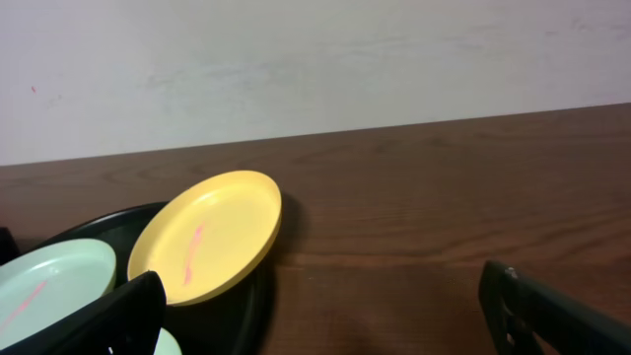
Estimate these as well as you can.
**Question:** The surface at 618,137 vs the surface at 183,100, which is nearer the lens? Reply in plain English.
**Answer:** I'd say the surface at 618,137.

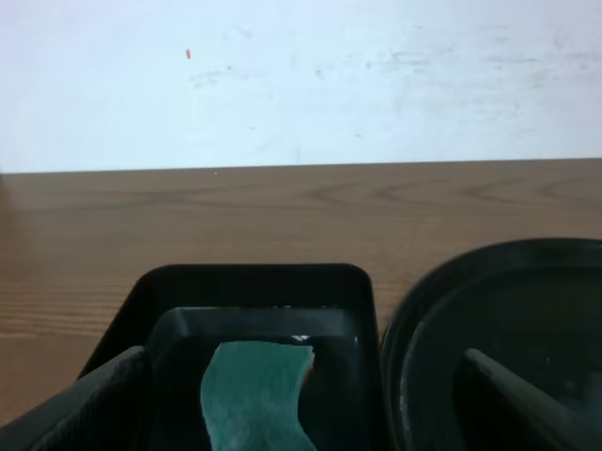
**Question:** The surface at 341,46 vs the surface at 406,313, which is nearer the lens? Reply in plain English.
**Answer:** I'd say the surface at 406,313.

